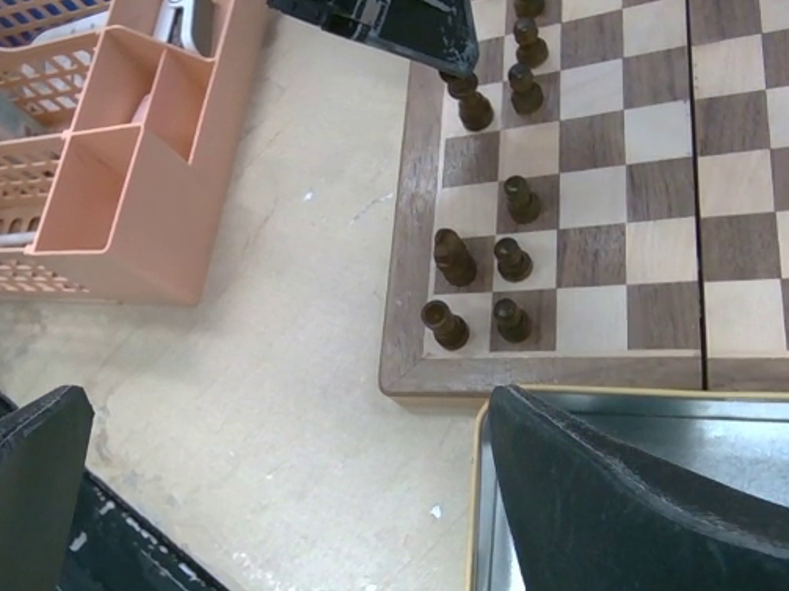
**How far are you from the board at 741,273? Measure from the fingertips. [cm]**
23 centimetres

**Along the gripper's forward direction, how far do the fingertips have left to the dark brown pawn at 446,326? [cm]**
12 centimetres

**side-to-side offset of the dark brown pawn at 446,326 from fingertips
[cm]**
Right by 7 centimetres

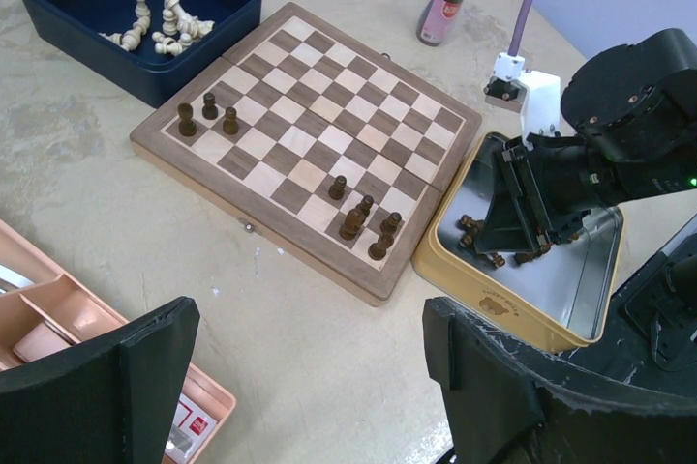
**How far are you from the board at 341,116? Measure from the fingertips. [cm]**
35 centimetres

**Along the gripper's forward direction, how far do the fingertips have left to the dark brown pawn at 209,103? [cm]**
28 centimetres

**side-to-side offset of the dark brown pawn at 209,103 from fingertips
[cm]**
Left by 12 centimetres

